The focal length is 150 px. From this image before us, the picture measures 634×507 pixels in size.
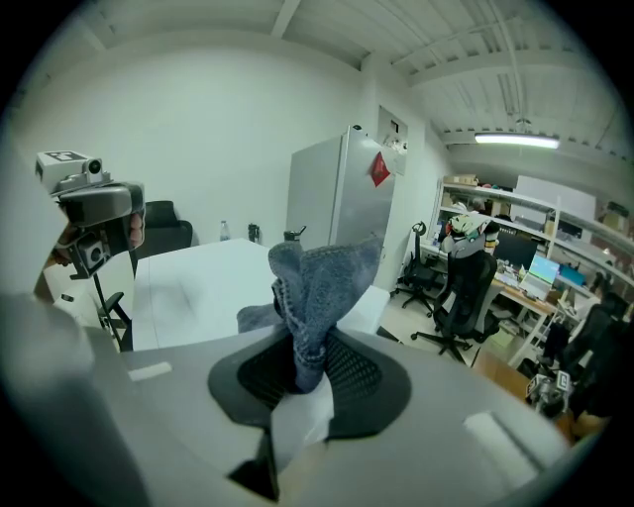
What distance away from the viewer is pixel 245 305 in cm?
17.5

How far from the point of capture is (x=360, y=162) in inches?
25.38

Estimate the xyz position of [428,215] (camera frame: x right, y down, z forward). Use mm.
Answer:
(1973, -635, 2198)

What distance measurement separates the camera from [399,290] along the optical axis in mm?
2082

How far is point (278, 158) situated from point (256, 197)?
1.137 feet

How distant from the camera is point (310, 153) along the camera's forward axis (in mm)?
798

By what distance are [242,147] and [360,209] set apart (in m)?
0.935

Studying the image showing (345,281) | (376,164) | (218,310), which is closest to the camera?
(345,281)

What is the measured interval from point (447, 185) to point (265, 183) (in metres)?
2.874

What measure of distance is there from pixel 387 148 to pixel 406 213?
30.49 inches

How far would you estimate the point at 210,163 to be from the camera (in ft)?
2.719

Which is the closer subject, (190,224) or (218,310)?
(218,310)

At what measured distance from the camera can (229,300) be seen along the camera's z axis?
0.588ft

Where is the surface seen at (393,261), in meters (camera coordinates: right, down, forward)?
(0.979, 0.125, 1.730)

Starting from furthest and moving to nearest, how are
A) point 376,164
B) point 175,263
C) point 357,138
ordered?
point 376,164, point 357,138, point 175,263

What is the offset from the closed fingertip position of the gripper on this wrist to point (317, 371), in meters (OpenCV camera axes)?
(0.009, 0.032, -0.018)

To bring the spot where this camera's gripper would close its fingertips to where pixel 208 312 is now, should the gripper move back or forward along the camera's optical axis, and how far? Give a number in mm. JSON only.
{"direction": "forward", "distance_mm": 45}

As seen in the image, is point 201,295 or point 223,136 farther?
point 223,136

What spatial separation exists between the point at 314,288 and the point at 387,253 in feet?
5.602

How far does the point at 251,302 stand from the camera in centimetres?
18.3

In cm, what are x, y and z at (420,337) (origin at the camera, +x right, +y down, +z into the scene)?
(112.8, 91.3, 127.4)

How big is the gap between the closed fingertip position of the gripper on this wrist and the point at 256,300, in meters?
0.110

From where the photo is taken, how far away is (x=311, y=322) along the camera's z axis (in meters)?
0.089

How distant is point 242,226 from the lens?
1.073m

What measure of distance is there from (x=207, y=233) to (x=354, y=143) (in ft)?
3.661

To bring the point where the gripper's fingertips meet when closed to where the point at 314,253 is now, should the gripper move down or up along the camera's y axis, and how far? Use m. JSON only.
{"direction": "up", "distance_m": 0.052}

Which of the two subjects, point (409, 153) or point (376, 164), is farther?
point (409, 153)
